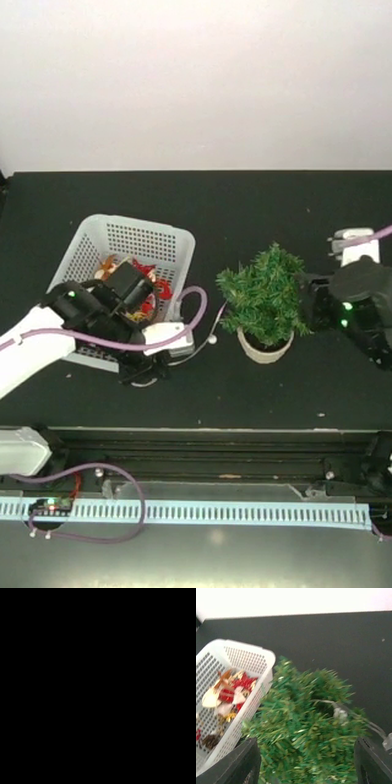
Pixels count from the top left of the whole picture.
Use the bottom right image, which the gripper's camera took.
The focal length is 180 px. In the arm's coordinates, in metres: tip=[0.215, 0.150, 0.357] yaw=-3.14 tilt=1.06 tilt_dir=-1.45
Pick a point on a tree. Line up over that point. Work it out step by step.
Tree: at (295, 725)
Going straight down, the gripper lands at: (329, 777)
Error right in the picture ≈ -0.032 m
Error up in the picture ≈ 0.050 m
Picture right, in the arm's axes = (cos(yaw), sin(yaw)) = (cos(-3.14), sin(-3.14)) = (-1.000, -0.002)
Picture up, in the arm's axes = (-sin(yaw), cos(yaw)) = (0.002, -1.000)
Move = error right * picture right + error up * picture up = -0.032 * (-1.000, -0.002) + 0.050 * (0.002, -1.000) = (0.032, -0.050) m
Target = tip + move = (0.215, 0.150) + (0.032, -0.050) = (0.247, 0.100) m
Distance to move = sqrt(0.032^2 + (-0.050)^2) = 0.059 m
Already lined up (within 0.02 m)? 0.059 >= 0.02, so no
